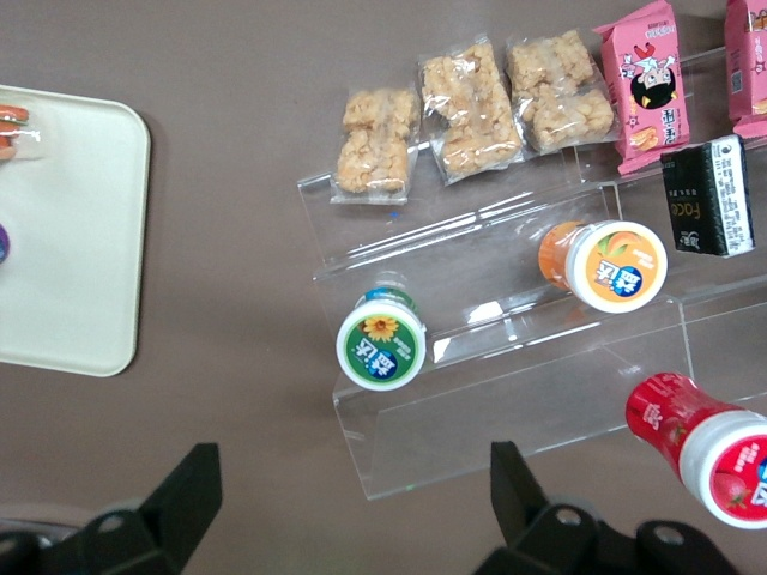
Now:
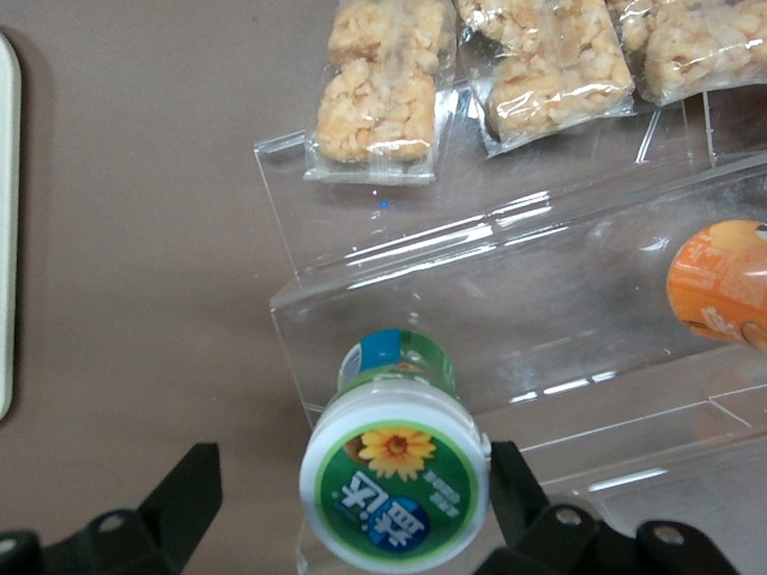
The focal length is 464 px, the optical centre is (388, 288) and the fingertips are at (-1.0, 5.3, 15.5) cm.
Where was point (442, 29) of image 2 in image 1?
[411, 111]
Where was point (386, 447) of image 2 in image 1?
[376, 326]
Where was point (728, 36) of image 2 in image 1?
[574, 116]
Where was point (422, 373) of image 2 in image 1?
[396, 299]
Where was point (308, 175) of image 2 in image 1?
[332, 200]
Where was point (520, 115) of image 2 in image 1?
[457, 162]
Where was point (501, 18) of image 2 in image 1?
[447, 104]
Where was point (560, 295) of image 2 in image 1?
[479, 266]
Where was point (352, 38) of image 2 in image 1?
[357, 118]
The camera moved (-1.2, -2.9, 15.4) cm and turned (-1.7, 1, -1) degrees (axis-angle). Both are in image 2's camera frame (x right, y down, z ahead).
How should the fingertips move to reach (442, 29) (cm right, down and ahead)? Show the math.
Match in image 1: (411, 111)
Lens distortion: small
Corrected for the turn = (411, 111) rotated by (1.7, -1, 1) degrees = (406, 96)
Parallax in y = 96 - 29 = 67 px
Pixels from centre = 96 - 288 = -192 px
Depth = (focal length * move down - pixels from centre * move ahead) / parallax = (464 * (-2.9) - (-192) * 15.4) / 67 = (-1345.6 - (-2956.8)) / 67 = 1611.2 / 67 = 24.0 cm
Right of the camera: about 2.8 cm
Down from the camera: about -13.6 cm
Offset = (right, down, depth) - fingertips = (2.8, -13.6, 24.0) - (-1.0, 5.3, 15.5) = (3.8, -18.9, 8.5) cm
Would the fingertips close on that exact spot? no
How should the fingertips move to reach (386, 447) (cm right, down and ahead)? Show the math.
Match in image 1: (376, 326)
Lens distortion: small
Corrected for the turn = (376, 326) rotated by (1.7, -1, 1) degrees = (367, 312)
Parallax in y = 312 - 447 = -135 px
Pixels from centre = 312 - 288 = 24 px
Depth = (focal length * move down - pixels from centre * move ahead) / parallax = (464 * (-2.9) - 24 * 15.4) / (-135) = (-1345.6 - 369.6) / (-135) = -1715.2 / (-135) = 12.7 cm
Right of the camera = (x - centre x) * depth / focal length = (386 - 388) * 12.7 / 464 = -0.1 cm
Down from the camera = (y - centre y) * depth / focal length = (447 - 288) * 12.7 / 464 = 4.4 cm
Offset = (right, down, depth) - fingertips = (-0.1, 4.4, 12.7) - (-1.0, 5.3, 15.5) = (0.9, -0.9, -2.8) cm
Would the fingertips close on that exact spot? maybe
